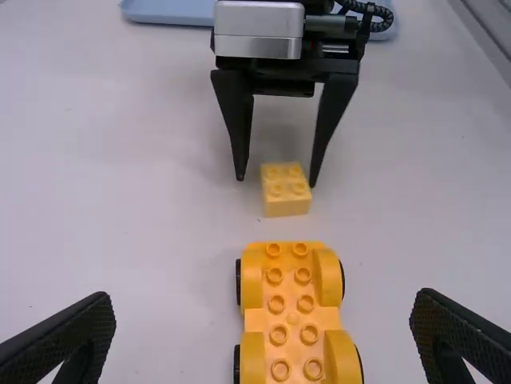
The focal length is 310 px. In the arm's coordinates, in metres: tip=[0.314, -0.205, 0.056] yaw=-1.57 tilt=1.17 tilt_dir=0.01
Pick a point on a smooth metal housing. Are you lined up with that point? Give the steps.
Smooth metal housing: pixel (259, 30)
Spot straight below the gripper: (267, 361)
Error right in the picture ~ -0.001 m
Error up in the picture ~ 0.123 m
Picture right, in the arm's axes = (cos(yaw), sin(yaw)) = (cos(-1.57), sin(-1.57)) = (0.001, -1.000)
Picture up, in the arm's axes = (-sin(yaw), cos(yaw)) = (1.000, 0.001)
Move = error right * picture right + error up * picture up = -0.001 * (0.001, -1.000) + 0.123 * (1.000, 0.001) = (0.123, 0.001) m
New position = tip + move = (0.314, -0.205) + (0.123, 0.001) = (0.437, -0.204) m
Length of the move = sqrt(0.123**2 + 0.001**2) = 0.123 m
Lined up (within 0.02 m)? 0.123 >= 0.02, so no
